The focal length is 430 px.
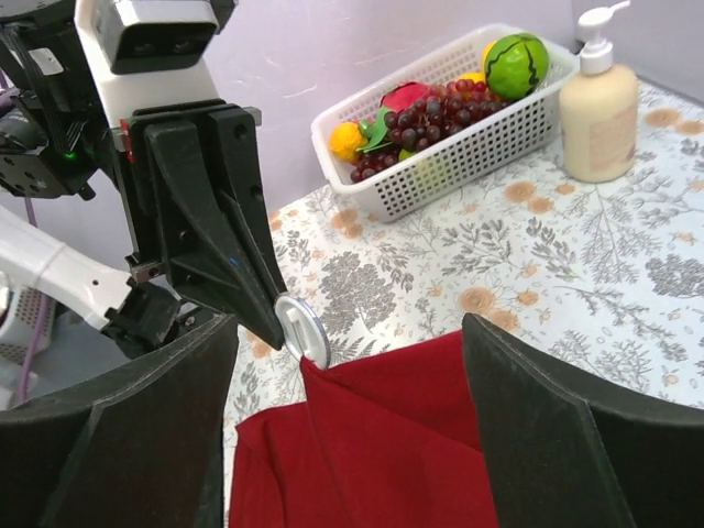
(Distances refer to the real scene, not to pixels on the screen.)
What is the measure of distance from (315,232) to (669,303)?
1.561 feet

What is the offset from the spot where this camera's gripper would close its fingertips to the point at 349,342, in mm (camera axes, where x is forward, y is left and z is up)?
(377, 2, -71)

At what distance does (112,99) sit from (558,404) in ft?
0.705

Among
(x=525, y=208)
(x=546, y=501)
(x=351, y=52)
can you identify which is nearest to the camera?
(x=546, y=501)

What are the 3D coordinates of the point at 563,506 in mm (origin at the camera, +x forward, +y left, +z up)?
(77, -38, -43)

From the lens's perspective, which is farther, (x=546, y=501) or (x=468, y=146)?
(x=468, y=146)

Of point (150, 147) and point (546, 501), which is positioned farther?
point (150, 147)

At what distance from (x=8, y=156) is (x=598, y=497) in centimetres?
35.6

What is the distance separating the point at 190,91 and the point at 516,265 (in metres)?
0.399

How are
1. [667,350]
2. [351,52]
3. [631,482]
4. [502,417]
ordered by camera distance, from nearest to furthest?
[631,482] → [502,417] → [667,350] → [351,52]

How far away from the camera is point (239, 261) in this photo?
0.220 meters

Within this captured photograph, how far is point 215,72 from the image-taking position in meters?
0.683

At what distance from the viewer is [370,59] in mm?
720

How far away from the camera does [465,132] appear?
527mm

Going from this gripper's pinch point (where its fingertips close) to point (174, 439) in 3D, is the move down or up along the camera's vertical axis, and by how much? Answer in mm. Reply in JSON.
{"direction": "down", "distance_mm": 19}

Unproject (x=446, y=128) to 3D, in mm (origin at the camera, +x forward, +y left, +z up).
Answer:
(567, -123, 185)

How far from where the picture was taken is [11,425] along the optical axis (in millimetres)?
52

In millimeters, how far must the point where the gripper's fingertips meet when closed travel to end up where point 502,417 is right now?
59

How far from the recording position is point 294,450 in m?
0.455

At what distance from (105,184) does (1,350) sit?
33.3cm

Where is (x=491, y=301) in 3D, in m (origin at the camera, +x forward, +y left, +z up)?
(0.480, -0.154, -0.037)

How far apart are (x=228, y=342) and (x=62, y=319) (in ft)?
2.982

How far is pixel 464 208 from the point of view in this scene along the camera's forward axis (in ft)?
1.949

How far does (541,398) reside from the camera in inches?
3.39

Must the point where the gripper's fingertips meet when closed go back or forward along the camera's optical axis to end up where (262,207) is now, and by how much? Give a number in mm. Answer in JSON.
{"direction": "forward", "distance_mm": 85}

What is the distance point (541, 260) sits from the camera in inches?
19.22

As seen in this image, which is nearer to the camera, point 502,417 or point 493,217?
point 502,417
